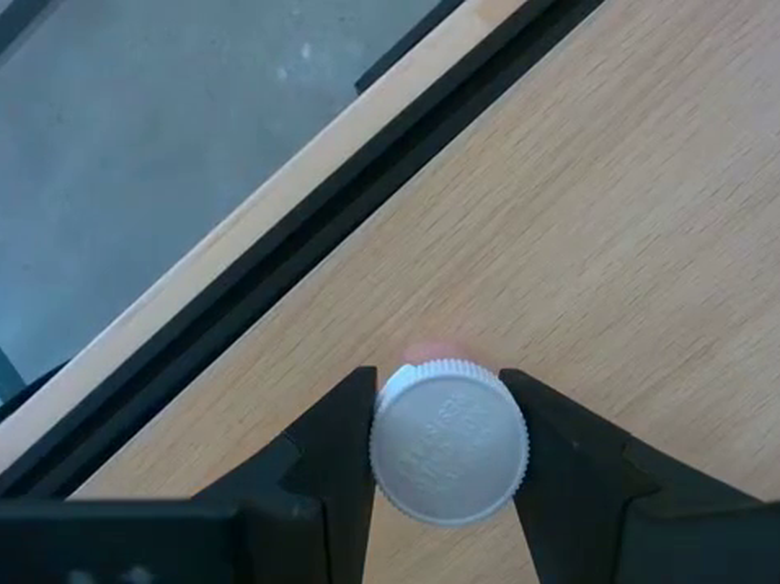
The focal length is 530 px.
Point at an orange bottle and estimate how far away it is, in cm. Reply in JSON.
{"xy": [447, 444], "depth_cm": 8.6}
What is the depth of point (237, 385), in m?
0.158
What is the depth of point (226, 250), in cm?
19.6
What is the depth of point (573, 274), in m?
0.143
